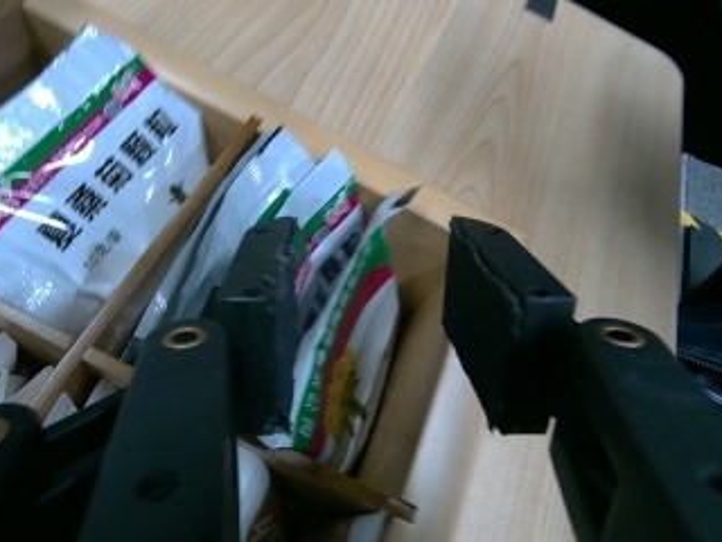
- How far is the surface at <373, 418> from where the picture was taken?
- About 12.6 centimetres.
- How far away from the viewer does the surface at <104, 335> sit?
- About 9.4 centimetres.
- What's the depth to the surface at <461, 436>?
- About 10.5 centimetres.
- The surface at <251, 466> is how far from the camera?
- About 9.3 centimetres.
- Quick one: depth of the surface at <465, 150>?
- About 25.8 centimetres.
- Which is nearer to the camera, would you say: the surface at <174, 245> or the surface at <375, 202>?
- The surface at <174, 245>.
